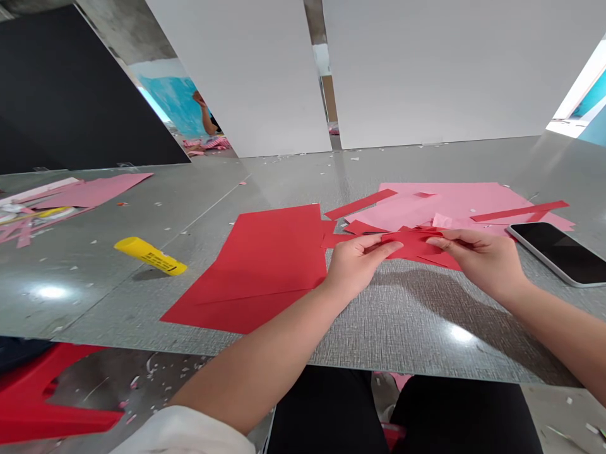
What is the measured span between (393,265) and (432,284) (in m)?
0.066

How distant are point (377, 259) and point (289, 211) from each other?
0.345 meters

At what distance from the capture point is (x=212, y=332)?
0.983 feet

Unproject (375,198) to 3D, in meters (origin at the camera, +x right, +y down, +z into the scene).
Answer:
(0.190, -0.099, 0.486)

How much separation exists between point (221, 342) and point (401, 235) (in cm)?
29.6

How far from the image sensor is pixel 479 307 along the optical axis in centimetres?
21.7

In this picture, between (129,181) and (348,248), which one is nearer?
(348,248)

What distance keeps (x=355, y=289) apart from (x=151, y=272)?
0.420m

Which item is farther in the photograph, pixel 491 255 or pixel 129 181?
pixel 129 181

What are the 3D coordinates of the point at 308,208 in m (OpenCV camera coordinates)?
(0.017, -0.062, 0.513)

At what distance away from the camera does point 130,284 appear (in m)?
0.435

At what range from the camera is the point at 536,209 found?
1.058 ft

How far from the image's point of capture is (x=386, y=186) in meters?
0.524

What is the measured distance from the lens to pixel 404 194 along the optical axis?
46.6 cm

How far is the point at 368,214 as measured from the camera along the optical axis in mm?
429

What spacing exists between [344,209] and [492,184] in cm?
38.9

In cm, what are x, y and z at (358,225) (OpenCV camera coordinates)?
(11.9, -0.5, 40.7)

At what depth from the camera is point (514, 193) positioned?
36.9 centimetres

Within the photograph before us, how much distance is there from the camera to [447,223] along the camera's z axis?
34.5cm

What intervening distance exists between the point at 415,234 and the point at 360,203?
0.929 feet
